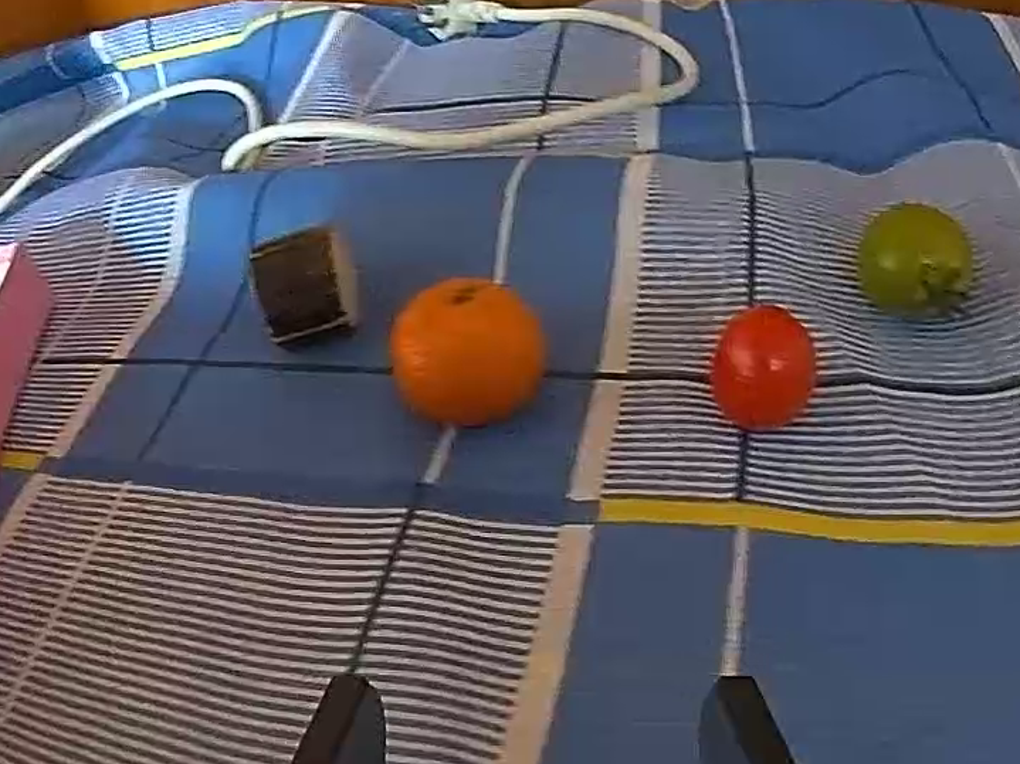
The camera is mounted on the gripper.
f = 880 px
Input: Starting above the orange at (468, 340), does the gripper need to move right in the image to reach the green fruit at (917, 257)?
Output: yes
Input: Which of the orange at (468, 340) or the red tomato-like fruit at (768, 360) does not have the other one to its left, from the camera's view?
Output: the orange
